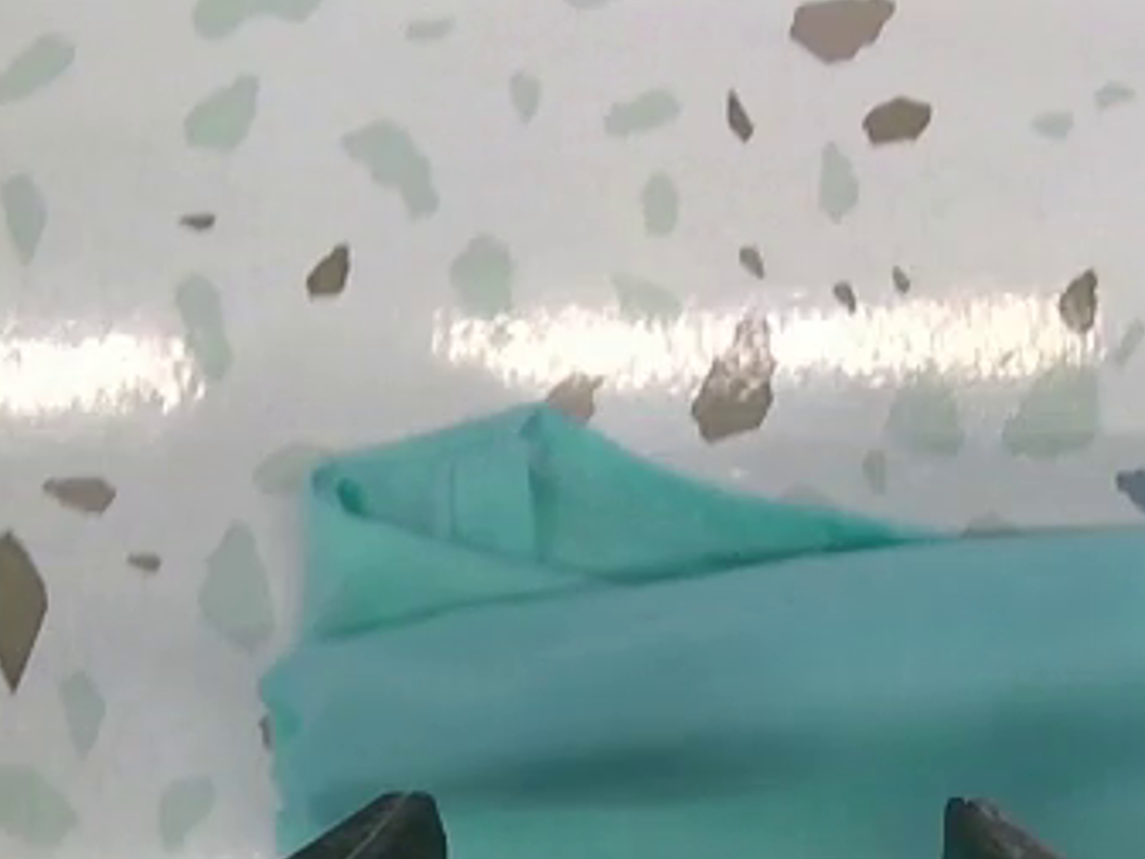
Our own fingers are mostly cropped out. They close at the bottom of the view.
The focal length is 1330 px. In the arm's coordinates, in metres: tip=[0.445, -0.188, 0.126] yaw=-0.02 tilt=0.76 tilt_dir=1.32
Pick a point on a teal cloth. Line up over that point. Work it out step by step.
Teal cloth: pixel (690, 710)
Going straight down, the gripper lands at: (611, 705)
Gap right in the picture ≈ 0.013 m
Gap up in the picture ≈ -0.001 m
Picture right, in the arm's axes = (cos(yaw), sin(yaw)) = (cos(-0.02), sin(-0.02)) = (1.000, -0.020)
Picture up, in the arm's axes = (-sin(yaw), cos(yaw)) = (0.020, 1.000)
Move = gap right * picture right + gap up * picture up = 0.013 * (1.000, -0.020) + (-0.001) * (0.020, 1.000) = (0.013, -0.001) m
Goal = tip + move = (0.445, -0.188) + (0.013, -0.001) = (0.458, -0.189) m
Distance to move = sqrt(0.013^2 + (-0.001)^2) = 0.013 m
Lined up to begin with (within 0.02 m)? 0.013 < 0.02, so yes
